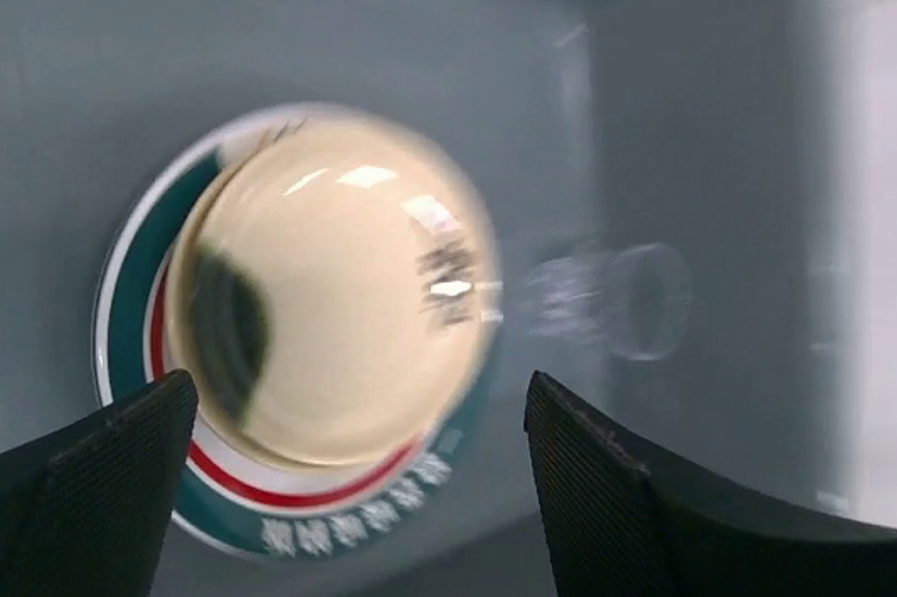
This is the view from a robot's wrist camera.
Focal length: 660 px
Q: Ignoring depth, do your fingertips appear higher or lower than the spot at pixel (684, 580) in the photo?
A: In the photo, the fingertips appear higher than the spot at pixel (684, 580).
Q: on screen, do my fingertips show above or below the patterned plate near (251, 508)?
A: In the photo, the fingertips are above the patterned plate near (251, 508).
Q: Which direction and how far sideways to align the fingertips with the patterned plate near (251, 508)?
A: Should be 5.2 cm to the left.
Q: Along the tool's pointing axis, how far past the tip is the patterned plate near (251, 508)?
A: The patterned plate near (251, 508): 3.3 cm.
